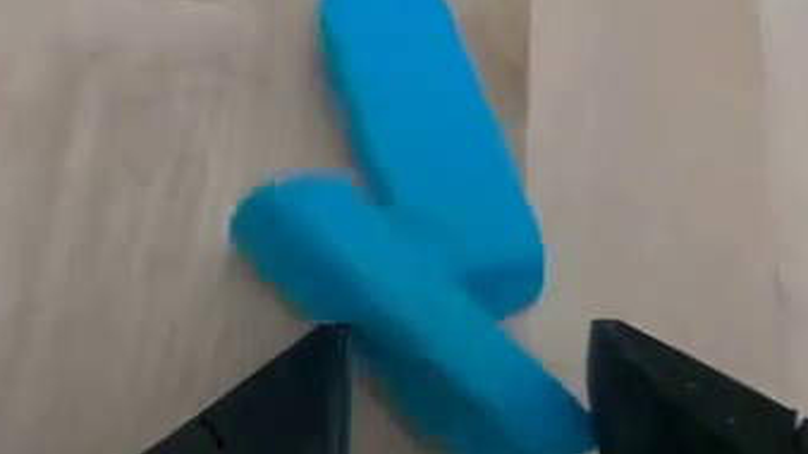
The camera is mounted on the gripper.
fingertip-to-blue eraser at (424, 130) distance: 32 millimetres
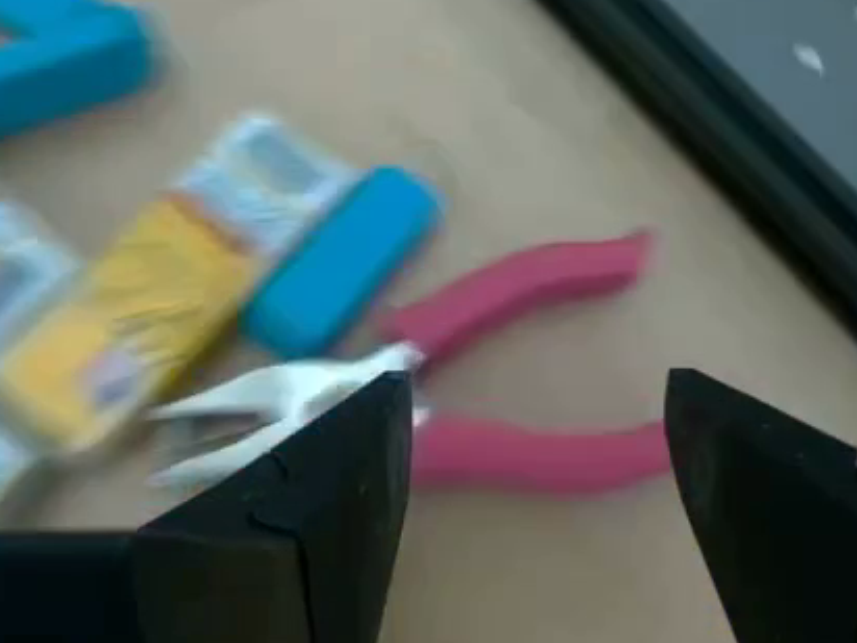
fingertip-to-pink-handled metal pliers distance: 50 millimetres
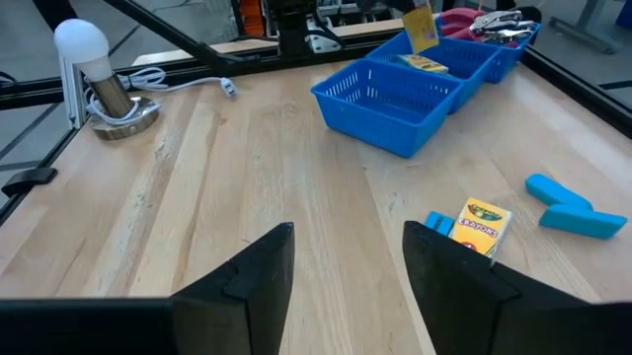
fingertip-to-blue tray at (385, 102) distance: 388 millimetres
